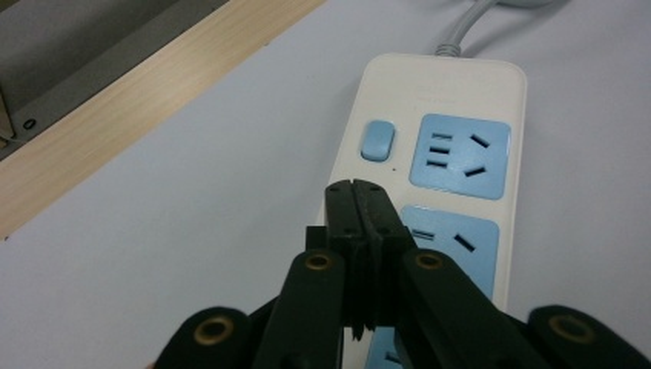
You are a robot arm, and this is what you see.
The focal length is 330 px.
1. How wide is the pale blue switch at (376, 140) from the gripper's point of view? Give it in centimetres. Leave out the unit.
1.1
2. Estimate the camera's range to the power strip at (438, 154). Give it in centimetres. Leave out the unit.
13.4
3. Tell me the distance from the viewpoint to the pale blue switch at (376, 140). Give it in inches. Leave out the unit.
5.5
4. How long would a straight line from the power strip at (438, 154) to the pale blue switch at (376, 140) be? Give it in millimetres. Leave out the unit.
25
